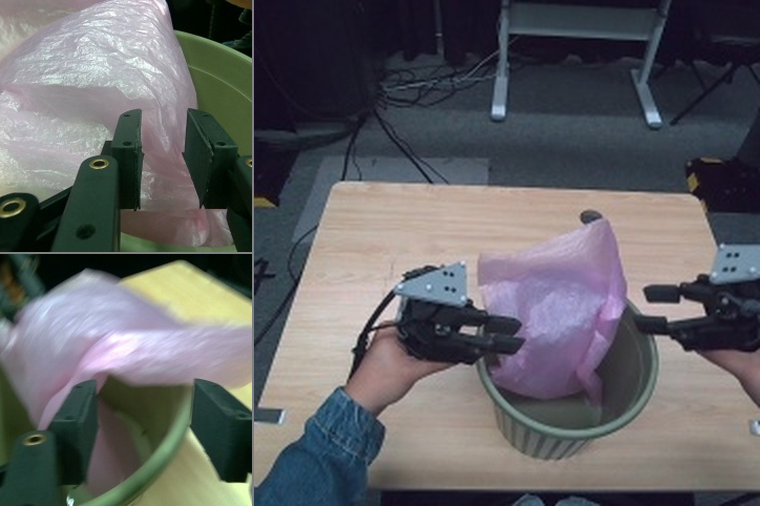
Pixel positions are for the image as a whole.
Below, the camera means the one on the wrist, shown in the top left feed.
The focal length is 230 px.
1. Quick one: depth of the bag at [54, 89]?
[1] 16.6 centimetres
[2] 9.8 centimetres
[1] 16.6 centimetres
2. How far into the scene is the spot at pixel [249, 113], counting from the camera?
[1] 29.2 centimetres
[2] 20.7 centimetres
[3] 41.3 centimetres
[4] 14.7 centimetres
[2] 20.7 centimetres
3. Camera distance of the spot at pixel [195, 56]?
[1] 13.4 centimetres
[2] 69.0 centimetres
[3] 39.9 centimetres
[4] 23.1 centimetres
[4] 23.1 centimetres
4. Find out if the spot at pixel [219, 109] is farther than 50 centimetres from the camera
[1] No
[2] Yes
[1] No
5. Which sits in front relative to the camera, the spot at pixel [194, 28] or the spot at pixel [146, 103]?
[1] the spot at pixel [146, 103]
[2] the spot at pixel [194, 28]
[1] the spot at pixel [146, 103]
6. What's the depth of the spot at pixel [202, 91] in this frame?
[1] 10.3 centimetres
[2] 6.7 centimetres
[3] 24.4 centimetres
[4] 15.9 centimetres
[3] 24.4 centimetres
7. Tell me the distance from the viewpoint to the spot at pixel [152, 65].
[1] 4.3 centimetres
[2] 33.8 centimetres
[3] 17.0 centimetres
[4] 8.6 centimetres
[3] 17.0 centimetres
